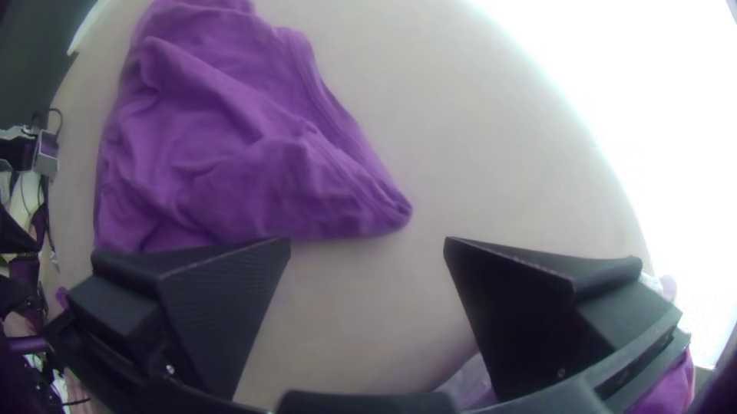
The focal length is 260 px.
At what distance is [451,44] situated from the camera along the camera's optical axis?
8.10 inches

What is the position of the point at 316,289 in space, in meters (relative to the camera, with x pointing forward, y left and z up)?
(0.177, 0.038, -0.083)

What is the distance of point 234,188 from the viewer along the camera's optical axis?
135 millimetres

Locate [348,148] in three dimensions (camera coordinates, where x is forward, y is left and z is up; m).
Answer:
(0.165, 0.013, 0.017)

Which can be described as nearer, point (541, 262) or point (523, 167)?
point (541, 262)

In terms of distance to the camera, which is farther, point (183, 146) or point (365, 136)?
point (365, 136)

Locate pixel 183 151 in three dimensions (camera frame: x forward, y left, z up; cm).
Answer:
(13.9, 12.0, 1.6)

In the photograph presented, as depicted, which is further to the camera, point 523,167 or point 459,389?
point 523,167

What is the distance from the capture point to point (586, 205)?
176mm

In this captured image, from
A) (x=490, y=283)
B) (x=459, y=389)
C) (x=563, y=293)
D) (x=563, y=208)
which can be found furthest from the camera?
(x=563, y=208)

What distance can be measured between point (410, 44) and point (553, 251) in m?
0.214

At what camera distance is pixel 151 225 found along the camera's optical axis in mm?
136

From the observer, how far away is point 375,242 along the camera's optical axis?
18.1 cm

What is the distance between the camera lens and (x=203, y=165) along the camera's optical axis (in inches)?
5.36

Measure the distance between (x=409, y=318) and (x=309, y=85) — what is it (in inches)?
7.04

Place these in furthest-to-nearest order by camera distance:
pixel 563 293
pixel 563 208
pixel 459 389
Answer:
pixel 563 208, pixel 459 389, pixel 563 293

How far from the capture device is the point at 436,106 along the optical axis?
19.6 cm

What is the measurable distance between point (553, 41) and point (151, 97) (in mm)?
378

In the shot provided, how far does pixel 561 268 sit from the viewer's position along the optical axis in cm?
4.7

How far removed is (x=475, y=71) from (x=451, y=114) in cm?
5.0

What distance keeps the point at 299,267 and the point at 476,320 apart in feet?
0.444

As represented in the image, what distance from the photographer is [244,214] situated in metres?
0.136

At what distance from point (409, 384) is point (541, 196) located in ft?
0.608
